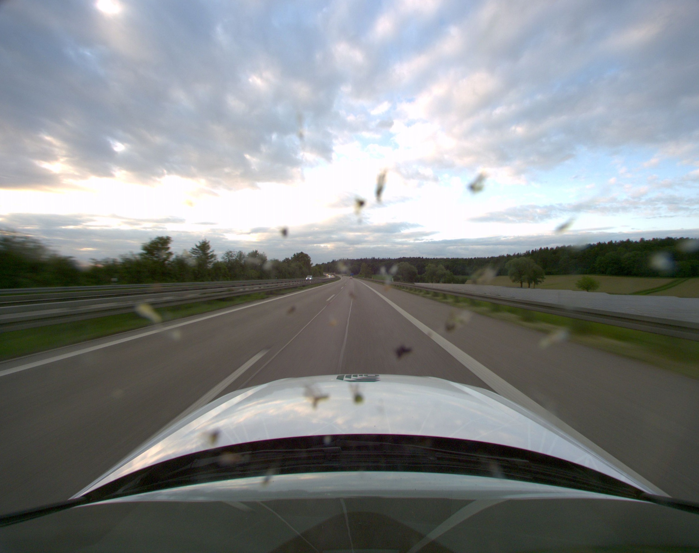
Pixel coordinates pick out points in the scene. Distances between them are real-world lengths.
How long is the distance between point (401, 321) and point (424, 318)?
102 cm

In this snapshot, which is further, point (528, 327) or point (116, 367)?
point (528, 327)

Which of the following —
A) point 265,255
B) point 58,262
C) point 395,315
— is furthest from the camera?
point 265,255

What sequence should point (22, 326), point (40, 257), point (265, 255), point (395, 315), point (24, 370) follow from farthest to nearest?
point (265, 255) → point (40, 257) → point (395, 315) → point (22, 326) → point (24, 370)

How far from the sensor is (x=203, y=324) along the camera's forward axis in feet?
27.7

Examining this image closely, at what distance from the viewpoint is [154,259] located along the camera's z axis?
35.8 m

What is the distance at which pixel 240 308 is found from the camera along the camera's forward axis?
12889 millimetres

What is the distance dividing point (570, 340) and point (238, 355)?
281 inches

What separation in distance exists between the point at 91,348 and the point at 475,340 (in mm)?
8487

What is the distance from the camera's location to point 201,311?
11473 mm

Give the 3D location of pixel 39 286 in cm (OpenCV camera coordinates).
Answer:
(-2671, 95, 2219)

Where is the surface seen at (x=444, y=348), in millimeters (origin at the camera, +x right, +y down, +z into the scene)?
(1867, 1507, 5419)

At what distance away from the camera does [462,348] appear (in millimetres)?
5381

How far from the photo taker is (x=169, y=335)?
6778mm

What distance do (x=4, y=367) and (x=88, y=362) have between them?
1.27 metres

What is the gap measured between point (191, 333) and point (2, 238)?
2711 centimetres

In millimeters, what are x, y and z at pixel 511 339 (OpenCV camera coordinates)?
(3658, 1469, 6077)

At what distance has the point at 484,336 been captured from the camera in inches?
250

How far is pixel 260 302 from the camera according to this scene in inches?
611

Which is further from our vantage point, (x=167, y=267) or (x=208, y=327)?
(x=167, y=267)

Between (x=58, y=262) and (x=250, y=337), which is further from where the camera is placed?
(x=58, y=262)

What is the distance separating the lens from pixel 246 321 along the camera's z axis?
8849mm

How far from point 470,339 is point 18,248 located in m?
34.4
